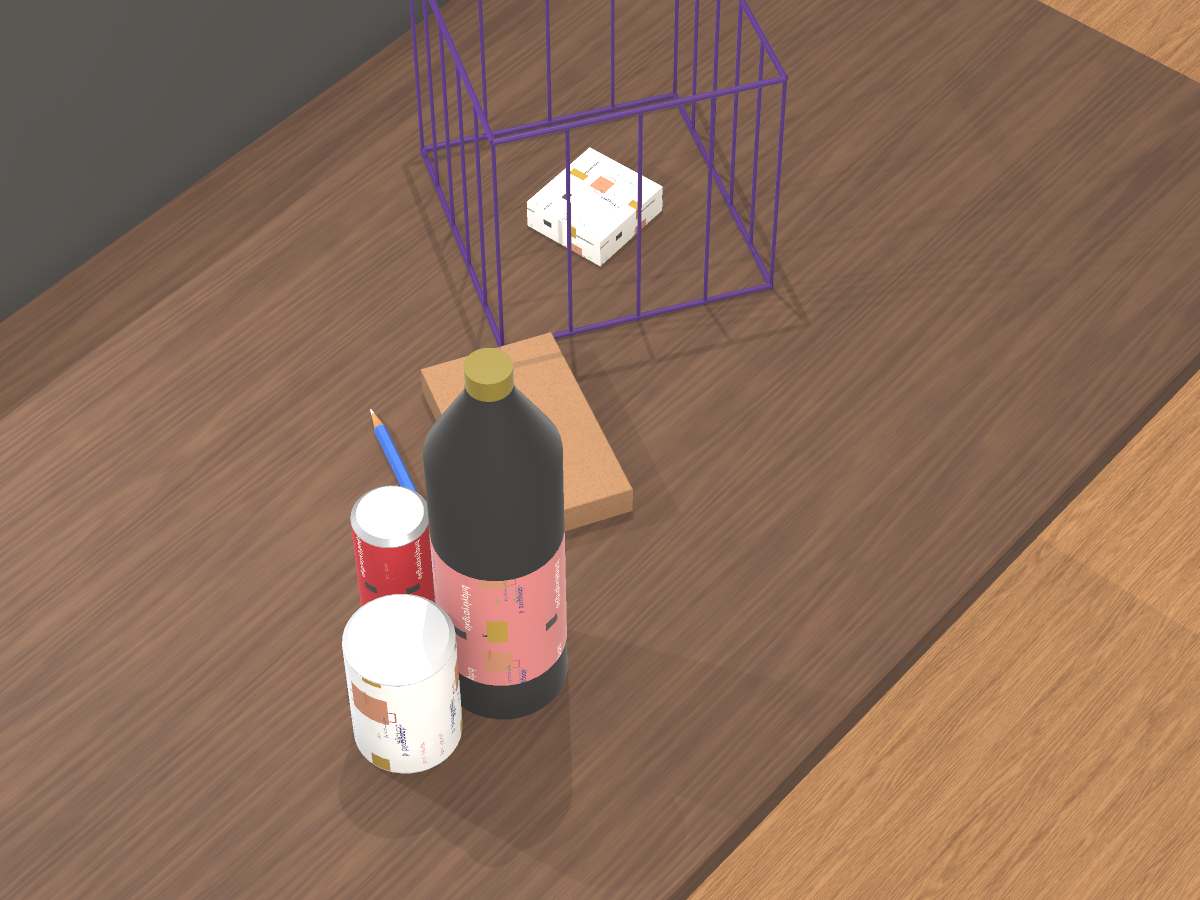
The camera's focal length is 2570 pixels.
Estimate how far the can at column 403, row 682 lies from the bottle at column 499, row 540 in the physical scene. Reply in plain English. Answer: Estimated: 0.12 metres.
Which of the box at column 594, row 206 and the can at column 403, row 682 is at the front, depth-wise? Reply in plain English. Answer: Going with the can.
Give the depth of the bottle at column 499, row 540 relative to the camera. Reply in plain English. Answer: The depth is 1.61 metres.
hey which is further back, the spot at pixel column 371, row 284 or the spot at pixel column 445, row 620
Reply in plain English. Answer: I'd go with the spot at pixel column 371, row 284.
What depth does the camera see the spot at pixel column 596, row 213 at? Reply in plain English. Answer: Its depth is about 2.04 metres.
How far is the spot at pixel column 745, row 229 from me, looking through this camera? Reply in plain English. Answer: I'd say 2.06 metres.
Estimate depth: the spot at pixel column 415, row 477. Reply in plain English. Answer: Close to 1.90 metres.
